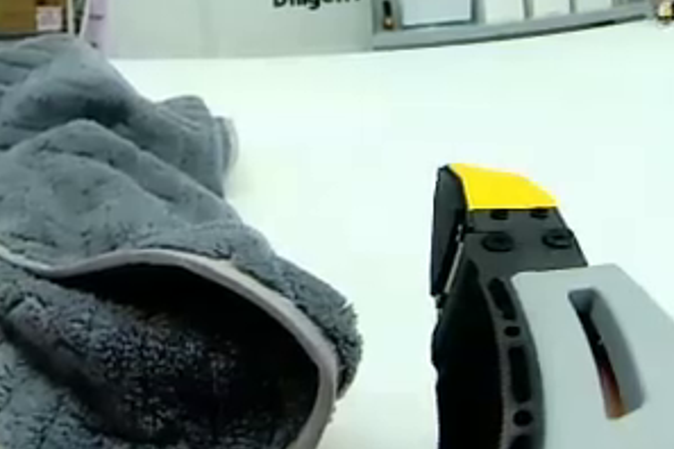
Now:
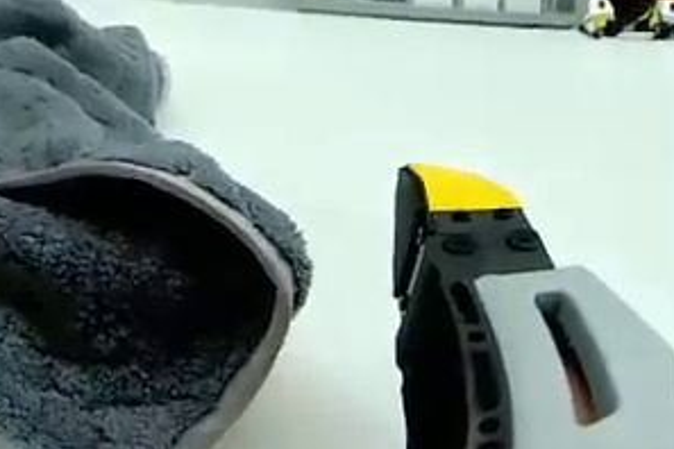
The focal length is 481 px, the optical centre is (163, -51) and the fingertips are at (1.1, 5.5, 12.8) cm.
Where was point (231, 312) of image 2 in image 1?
[275, 393]
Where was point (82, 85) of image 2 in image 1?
[143, 162]
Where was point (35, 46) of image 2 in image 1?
[94, 128]
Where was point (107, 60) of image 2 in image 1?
[168, 134]
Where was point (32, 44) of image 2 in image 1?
[92, 126]
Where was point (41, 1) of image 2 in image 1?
[97, 84]
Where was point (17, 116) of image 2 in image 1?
[75, 201]
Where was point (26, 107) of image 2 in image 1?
[84, 192]
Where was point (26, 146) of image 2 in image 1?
[85, 230]
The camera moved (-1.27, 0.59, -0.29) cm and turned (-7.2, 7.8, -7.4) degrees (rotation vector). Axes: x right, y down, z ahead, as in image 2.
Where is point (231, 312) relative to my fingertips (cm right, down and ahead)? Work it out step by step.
Same point in image 1: (275, 393)
Lens distortion: large, but it has little effect on this depth
Without the rotation = (275, 393) rotated by (7.2, -7.8, 7.4) degrees = (153, 293)
Disparity in x = 153 - 231 = -78 px
Pixels from centre = 153 - 163 = -10 px
Depth = (focal length × move right - pixels from centre × move ahead) / disparity = (481 × (-1.27) - (-10) × (-0.29)) / (-78) = (-610.87 - 2.9) / (-78) = -613.77 / (-78) = 7.9 cm
Right of the camera ≈ 1.4 cm
Down from the camera ≈ 7.6 cm
Offset = (right, down, depth) - fingertips = (1.4, 7.6, 7.9) - (1.1, 5.5, 12.8) = (0.3, 2.1, -4.9) cm
Is that point where the fingertips would close? no
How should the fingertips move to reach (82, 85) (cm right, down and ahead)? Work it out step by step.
Same point in image 1: (143, 162)
Lens distortion: large, but it has little effect on this depth
Without the rotation = (143, 162) rotated by (7.2, -7.8, 7.4) degrees = (56, 88)
Disparity in x = 56 - 82 = -26 px
Pixels from centre = 56 - 163 = -107 px
Depth = (focal length × move right - pixels from centre × move ahead) / disparity = (481 × (-1.27) - (-107) × (-0.29)) / (-26) = (-610.87 - 31.03) / (-26) = -641.9 / (-26) = 24.7 cm
Right of the camera ≈ -4.3 cm
Down from the camera ≈ 7.2 cm
Offset = (right, down, depth) - fingertips = (-4.3, 7.2, 24.7) - (1.1, 5.5, 12.8) = (-5.4, 1.7, 11.9) cm
Is that point where the fingertips would close? no
